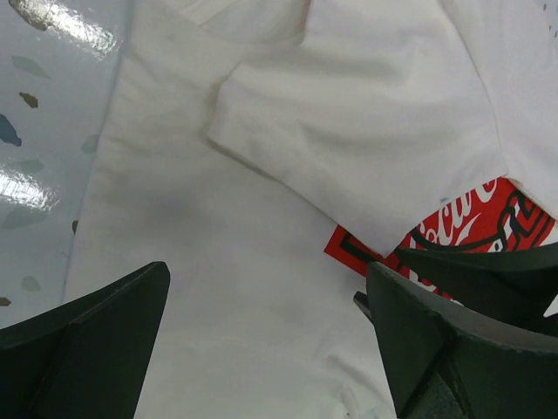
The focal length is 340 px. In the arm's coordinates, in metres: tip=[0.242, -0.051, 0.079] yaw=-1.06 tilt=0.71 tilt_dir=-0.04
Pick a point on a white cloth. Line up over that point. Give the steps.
White cloth: pixel (266, 338)
Going straight down, the gripper lands at: (222, 225)
Error right in the picture ≈ 0.029 m
Error up in the picture ≈ -0.089 m
Picture right, in the arm's axes = (cos(yaw), sin(yaw)) = (cos(-1.06), sin(-1.06)) = (0.489, -0.872)
Picture up, in the arm's axes = (-sin(yaw), cos(yaw)) = (0.872, 0.489)
Move = error right · picture right + error up · picture up = 0.029 · (0.489, -0.872) + (-0.089) · (0.872, 0.489) = (-0.063, -0.069) m
New position = tip + move = (0.242, -0.051) + (-0.063, -0.069) = (0.179, -0.120) m
Distance to move = √((-0.063)² + (-0.069)²) = 0.093 m
Already lined up (within 0.02 m)? 0.093 ≥ 0.02, so no
